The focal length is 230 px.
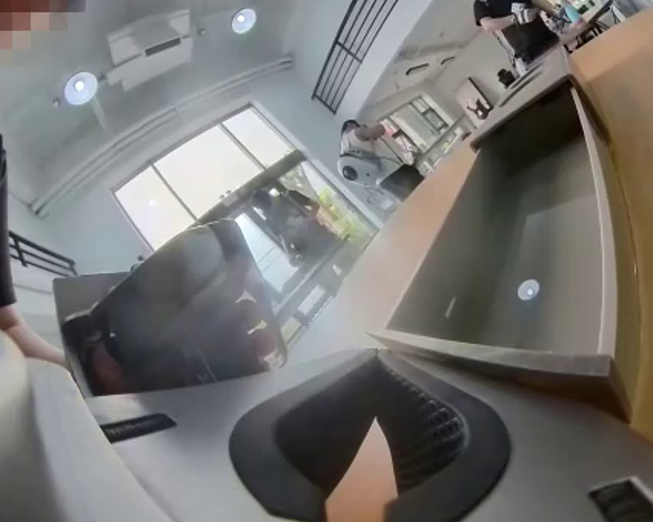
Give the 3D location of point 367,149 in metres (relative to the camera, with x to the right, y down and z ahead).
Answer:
(0.459, -1.331, 2.536)

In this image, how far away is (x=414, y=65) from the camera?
4.74 metres

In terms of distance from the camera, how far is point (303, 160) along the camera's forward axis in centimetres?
586.0

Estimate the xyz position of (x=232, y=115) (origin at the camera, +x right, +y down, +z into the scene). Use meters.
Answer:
(-2.700, -3.770, 5.536)

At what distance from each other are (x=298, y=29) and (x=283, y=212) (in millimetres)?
5598

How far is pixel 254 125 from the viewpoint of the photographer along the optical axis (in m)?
5.70

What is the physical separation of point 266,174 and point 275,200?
316.0 centimetres

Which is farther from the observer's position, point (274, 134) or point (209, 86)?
point (274, 134)

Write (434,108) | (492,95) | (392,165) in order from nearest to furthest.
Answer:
1. (392,165)
2. (492,95)
3. (434,108)

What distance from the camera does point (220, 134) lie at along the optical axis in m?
5.39

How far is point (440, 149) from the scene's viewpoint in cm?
222.4

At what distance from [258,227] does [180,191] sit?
197.9 centimetres

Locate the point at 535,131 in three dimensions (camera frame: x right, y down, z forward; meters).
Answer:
(0.227, -0.142, 0.165)

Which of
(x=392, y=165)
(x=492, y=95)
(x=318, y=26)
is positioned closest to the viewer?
(x=392, y=165)

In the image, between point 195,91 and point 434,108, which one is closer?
point 195,91

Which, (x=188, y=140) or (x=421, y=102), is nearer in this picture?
(x=188, y=140)

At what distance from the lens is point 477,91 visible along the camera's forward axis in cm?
579.1

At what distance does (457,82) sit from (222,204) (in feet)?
29.69

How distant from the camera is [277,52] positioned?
5.14 meters

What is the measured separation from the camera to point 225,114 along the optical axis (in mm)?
5394

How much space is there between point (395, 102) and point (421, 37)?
335.6 cm

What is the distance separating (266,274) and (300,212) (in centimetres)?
268.6

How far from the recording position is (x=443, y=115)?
25.052ft
